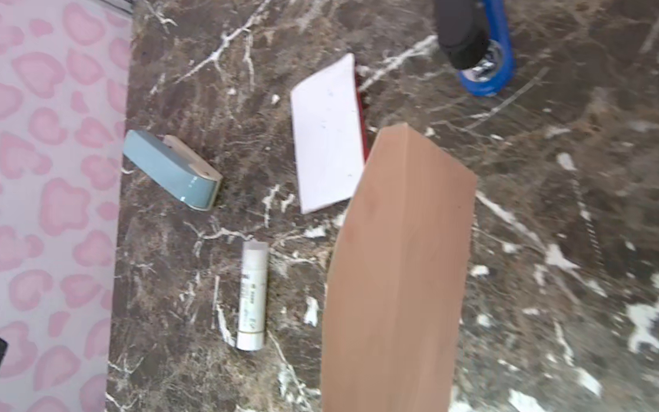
Out of pixel (53, 148) and pixel (384, 32), closest to the camera is pixel (384, 32).
The nearer to the camera, of pixel (579, 83) and pixel (325, 72), is pixel (579, 83).
A string stretched from pixel (209, 98) to pixel (62, 269) would measure 386 millimetres.
